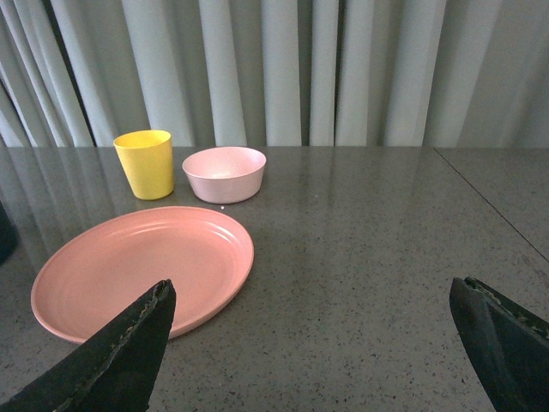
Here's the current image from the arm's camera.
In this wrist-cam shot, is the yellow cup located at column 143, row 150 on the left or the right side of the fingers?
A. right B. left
B.

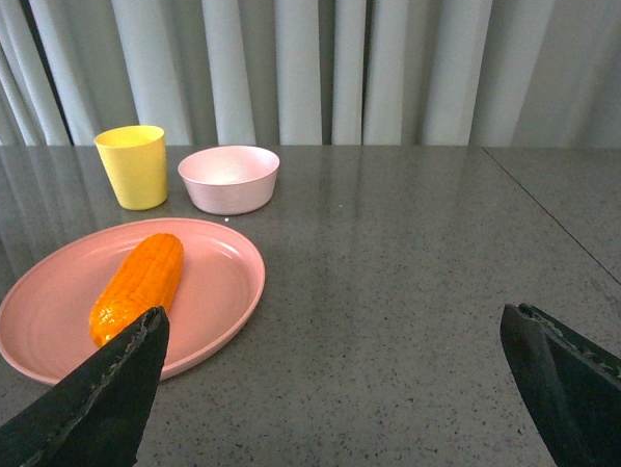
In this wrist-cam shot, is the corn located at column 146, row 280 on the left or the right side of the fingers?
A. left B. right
A.

